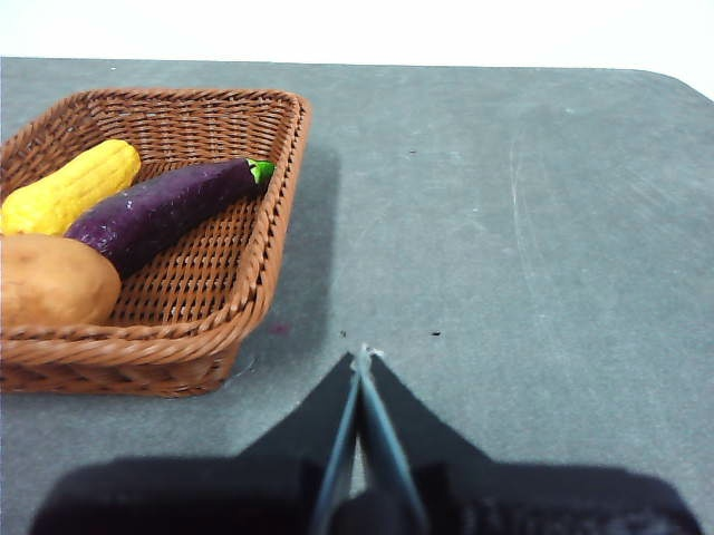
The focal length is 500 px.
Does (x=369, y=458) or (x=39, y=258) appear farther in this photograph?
(x=39, y=258)

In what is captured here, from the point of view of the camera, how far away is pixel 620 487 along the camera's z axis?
0.180ft

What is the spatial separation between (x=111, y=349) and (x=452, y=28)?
62.1 centimetres

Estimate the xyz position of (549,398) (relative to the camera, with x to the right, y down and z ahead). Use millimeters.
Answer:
(91, 66, 251)

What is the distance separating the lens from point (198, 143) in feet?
1.344

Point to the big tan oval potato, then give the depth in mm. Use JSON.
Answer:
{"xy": [51, 280], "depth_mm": 211}

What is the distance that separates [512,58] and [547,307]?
49.9 cm

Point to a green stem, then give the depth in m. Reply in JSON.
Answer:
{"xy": [262, 171], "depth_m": 0.368}

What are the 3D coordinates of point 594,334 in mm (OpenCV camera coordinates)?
(129, 39, 287)

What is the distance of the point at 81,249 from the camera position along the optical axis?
0.232m

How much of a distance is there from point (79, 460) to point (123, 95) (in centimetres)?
28.5

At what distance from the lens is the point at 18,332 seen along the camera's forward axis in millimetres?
185

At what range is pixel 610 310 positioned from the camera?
30.3 cm

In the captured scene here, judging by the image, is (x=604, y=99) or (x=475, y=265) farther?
(x=604, y=99)

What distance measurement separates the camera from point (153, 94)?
1.285 feet

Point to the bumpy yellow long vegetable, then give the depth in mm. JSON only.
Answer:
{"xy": [69, 186], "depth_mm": 298}

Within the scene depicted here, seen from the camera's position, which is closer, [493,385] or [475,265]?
[493,385]

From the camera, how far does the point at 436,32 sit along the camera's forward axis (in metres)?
0.664

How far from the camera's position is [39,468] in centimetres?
21.1

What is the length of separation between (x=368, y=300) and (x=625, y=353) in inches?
5.71
